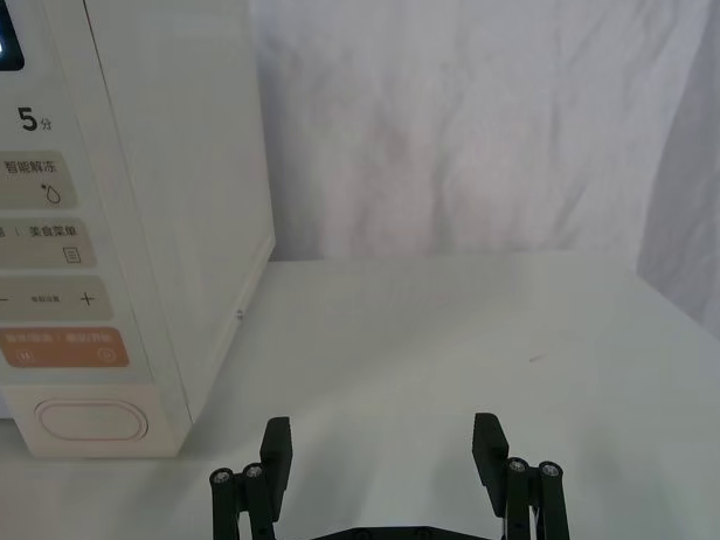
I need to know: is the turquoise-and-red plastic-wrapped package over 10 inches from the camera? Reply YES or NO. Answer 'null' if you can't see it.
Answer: null
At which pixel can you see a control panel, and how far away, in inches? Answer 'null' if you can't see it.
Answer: (46, 244), 7.6 inches
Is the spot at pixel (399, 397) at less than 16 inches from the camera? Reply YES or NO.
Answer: YES
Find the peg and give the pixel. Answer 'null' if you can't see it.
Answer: null
